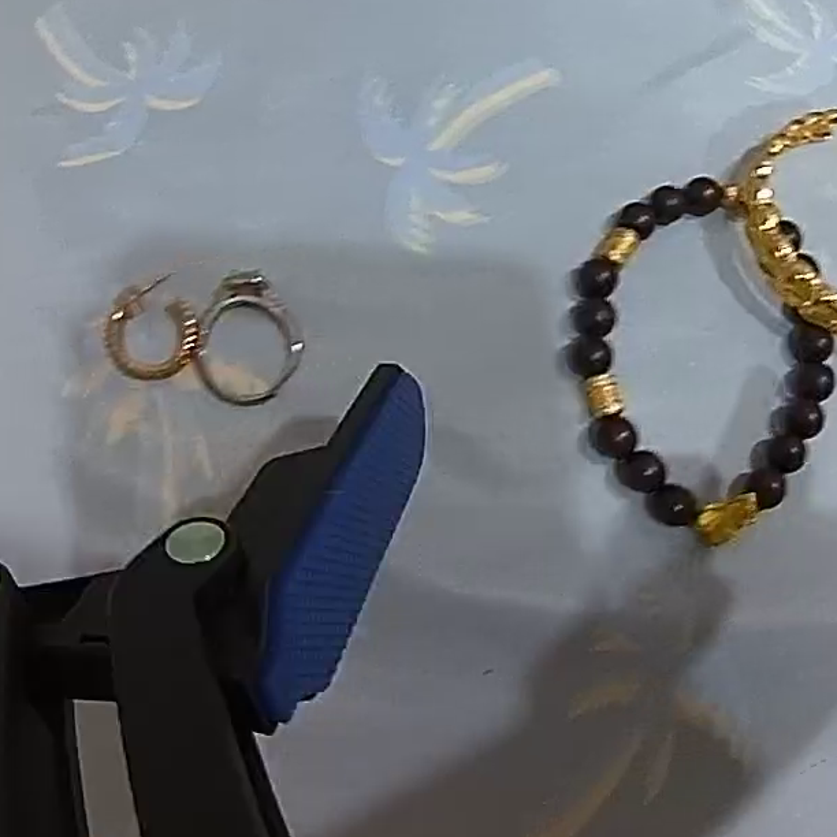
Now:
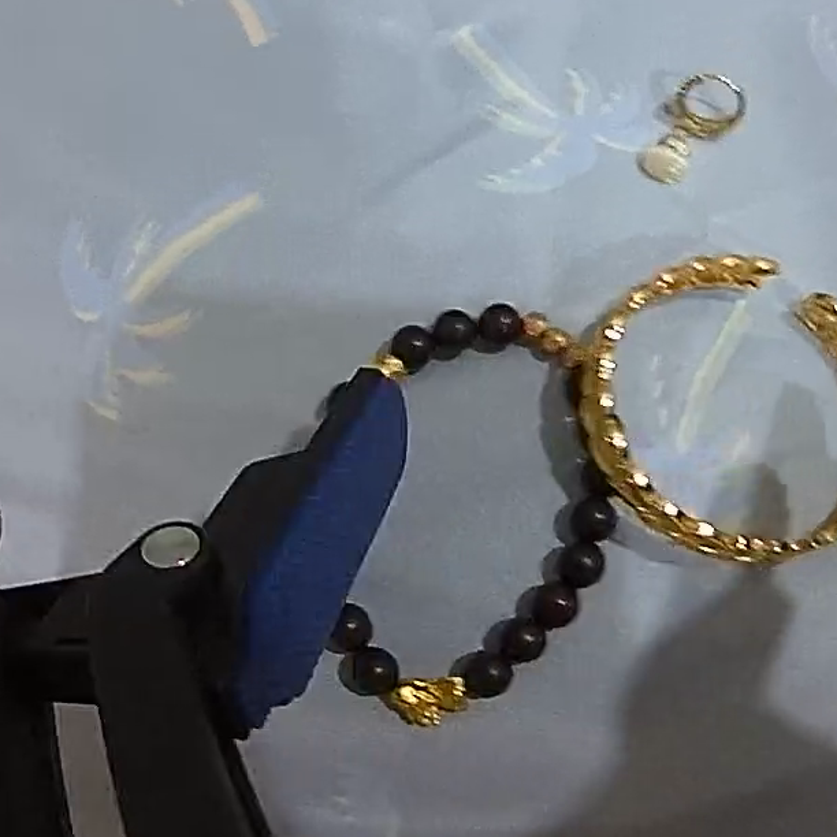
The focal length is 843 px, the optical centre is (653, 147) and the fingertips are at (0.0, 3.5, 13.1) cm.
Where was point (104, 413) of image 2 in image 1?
[413, 248]
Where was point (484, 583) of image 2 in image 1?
[757, 411]
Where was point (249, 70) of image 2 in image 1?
out of view
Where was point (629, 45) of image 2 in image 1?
out of view
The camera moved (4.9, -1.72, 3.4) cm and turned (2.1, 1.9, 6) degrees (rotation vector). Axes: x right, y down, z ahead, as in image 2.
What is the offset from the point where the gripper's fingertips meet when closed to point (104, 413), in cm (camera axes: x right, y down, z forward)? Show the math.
In image 1: (413, 248)
Lens distortion: too large to triangulate
Estimated depth ≈ 12.3 cm
Right of the camera ≈ -9.9 cm
Down from the camera ≈ 4.8 cm
From the fingertips = (right, down, depth) - fingertips = (-9.9, 4.8, 12.3) - (0.0, 3.5, 13.1) = (-9.9, 1.3, -0.8) cm
Between the fingers? no
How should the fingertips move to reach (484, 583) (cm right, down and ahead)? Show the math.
In image 1: (757, 411)
Lens distortion: too large to triangulate
Estimated depth ≈ 12.2 cm
Right of the camera ≈ -2.7 cm
Down from the camera ≈ 7.1 cm
From the fingertips = (right, down, depth) - fingertips = (-2.7, 7.1, 12.2) - (0.0, 3.5, 13.1) = (-2.7, 3.6, -0.9) cm
Between the fingers? no
